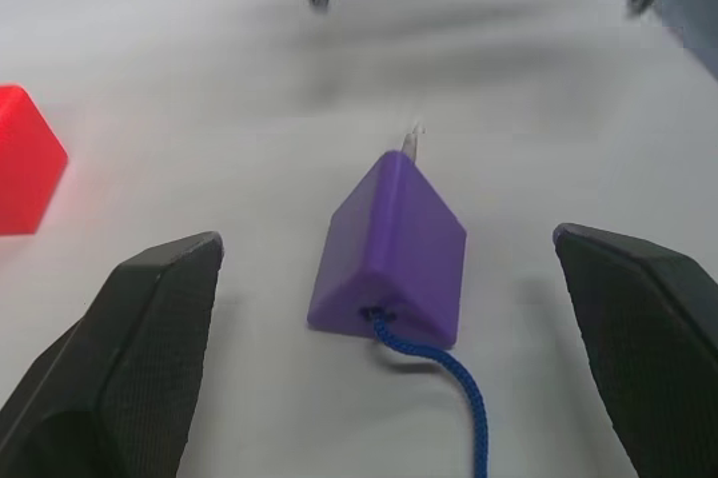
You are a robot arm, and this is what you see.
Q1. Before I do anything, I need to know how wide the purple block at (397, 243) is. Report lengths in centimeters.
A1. 2.9 centimeters

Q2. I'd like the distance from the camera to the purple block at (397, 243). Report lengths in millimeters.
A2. 94 millimeters

